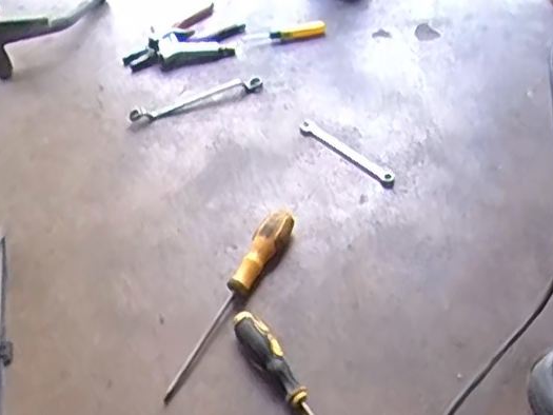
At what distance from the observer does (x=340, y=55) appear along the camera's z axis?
40.92 inches

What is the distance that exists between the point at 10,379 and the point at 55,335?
0.200ft

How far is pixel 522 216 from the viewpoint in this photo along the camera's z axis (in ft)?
2.429

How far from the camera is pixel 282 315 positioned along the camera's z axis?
0.690 metres

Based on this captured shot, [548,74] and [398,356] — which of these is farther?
[548,74]

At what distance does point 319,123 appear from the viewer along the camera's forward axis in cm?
91.6

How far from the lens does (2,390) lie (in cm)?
66.1

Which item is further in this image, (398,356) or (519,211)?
(519,211)

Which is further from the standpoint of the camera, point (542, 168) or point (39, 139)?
point (39, 139)

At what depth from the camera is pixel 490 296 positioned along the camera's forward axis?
0.689 m

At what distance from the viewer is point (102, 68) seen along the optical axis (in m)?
1.048

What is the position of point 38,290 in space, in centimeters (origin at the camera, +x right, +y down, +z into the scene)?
(-27.1, 9.4, 74.6)

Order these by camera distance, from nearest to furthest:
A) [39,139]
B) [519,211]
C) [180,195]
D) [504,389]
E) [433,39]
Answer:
[504,389] < [519,211] < [180,195] < [39,139] < [433,39]

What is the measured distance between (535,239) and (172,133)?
1.647 feet

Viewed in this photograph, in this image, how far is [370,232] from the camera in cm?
77.0

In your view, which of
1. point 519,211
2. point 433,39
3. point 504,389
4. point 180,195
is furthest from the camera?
point 433,39

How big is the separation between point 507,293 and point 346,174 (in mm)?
260

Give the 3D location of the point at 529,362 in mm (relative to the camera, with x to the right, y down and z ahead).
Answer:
(248, 153, 619)

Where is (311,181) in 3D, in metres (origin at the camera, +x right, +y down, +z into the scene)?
(0.046, -0.034, 0.838)

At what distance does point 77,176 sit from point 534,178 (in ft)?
1.943

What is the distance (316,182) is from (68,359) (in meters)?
0.364

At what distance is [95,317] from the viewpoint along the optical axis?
71.4 cm

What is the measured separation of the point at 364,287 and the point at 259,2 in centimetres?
66.2
